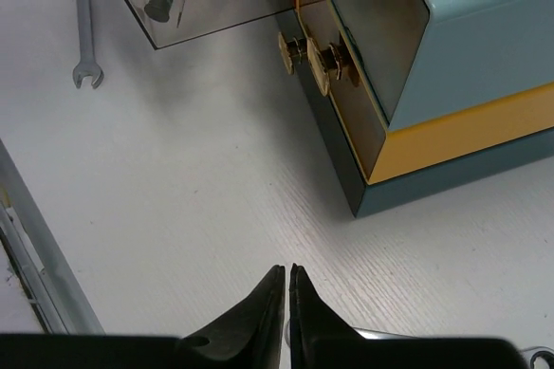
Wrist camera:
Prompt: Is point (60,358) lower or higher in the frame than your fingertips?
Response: Lower.

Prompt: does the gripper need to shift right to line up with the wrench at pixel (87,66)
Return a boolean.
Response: False

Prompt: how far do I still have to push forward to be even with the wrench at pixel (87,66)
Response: 0.303 m.

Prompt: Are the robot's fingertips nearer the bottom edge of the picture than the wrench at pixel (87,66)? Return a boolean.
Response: True.

